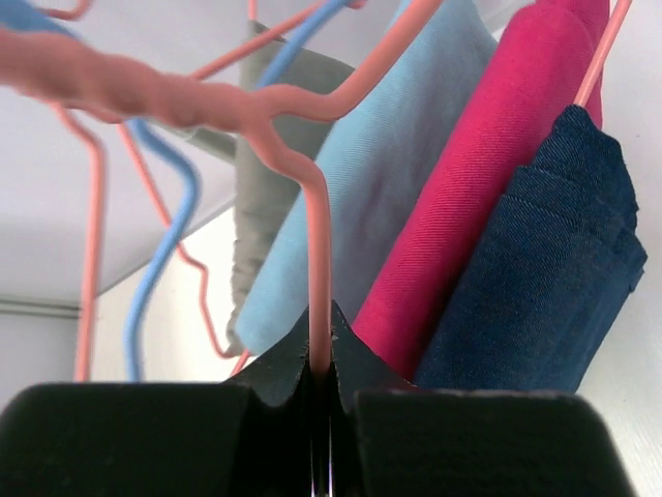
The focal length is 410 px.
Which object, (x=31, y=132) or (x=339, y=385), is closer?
(x=339, y=385)

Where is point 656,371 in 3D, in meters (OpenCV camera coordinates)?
(0.269, 0.099, 0.332)

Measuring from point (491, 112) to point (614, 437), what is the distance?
1.028 ft

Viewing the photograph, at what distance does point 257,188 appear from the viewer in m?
0.286

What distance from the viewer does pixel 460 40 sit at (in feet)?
0.844

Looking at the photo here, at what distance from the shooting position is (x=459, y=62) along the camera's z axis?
0.849ft

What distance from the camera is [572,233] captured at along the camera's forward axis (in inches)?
6.29

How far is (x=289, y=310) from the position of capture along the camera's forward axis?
8.49 inches

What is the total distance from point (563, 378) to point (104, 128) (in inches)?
21.24

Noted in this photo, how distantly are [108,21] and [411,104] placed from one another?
33.2cm

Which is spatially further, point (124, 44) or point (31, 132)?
point (31, 132)

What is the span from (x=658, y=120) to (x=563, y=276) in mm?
320

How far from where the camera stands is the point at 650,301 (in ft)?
1.128

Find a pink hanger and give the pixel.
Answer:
(317,249)

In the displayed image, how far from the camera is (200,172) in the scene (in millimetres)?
607

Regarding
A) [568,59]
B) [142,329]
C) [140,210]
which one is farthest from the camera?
[142,329]

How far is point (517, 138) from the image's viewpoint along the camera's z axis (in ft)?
0.578

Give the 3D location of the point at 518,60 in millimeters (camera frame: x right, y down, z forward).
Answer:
(86, -88, 184)
